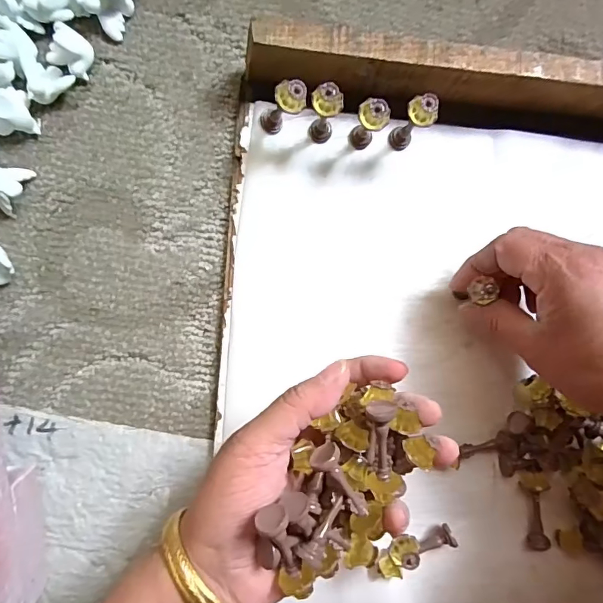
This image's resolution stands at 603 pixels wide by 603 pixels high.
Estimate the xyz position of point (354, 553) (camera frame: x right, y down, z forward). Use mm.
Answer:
(27, 126, 220)

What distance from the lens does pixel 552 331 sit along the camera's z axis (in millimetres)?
228

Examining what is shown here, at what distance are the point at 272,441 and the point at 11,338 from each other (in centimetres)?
19.6

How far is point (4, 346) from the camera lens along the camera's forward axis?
29.4 centimetres

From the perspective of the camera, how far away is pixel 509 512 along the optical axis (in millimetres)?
312

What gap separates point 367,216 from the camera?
308 millimetres

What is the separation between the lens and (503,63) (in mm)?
278

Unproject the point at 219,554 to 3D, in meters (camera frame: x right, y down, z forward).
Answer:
(-0.038, 0.117, 0.207)

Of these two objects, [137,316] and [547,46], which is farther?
[547,46]

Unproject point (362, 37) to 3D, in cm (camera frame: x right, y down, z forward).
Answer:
(3.7, -16.0, 27.0)

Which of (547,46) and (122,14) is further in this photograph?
(547,46)

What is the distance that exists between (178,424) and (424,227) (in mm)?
216

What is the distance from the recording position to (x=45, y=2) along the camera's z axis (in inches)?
11.27

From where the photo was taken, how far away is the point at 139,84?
12.06 inches

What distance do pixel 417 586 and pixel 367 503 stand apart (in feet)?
0.427

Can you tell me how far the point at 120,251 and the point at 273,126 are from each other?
131 mm

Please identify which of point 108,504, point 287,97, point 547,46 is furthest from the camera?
point 547,46

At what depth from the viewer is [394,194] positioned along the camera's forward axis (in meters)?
0.310

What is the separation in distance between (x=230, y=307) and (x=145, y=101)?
15.1 centimetres

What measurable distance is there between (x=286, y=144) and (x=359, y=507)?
0.749ft

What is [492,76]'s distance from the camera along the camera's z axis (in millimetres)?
283

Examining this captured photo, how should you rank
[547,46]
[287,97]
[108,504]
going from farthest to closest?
[547,46] → [108,504] → [287,97]

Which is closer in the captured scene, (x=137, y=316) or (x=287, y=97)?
(x=287, y=97)
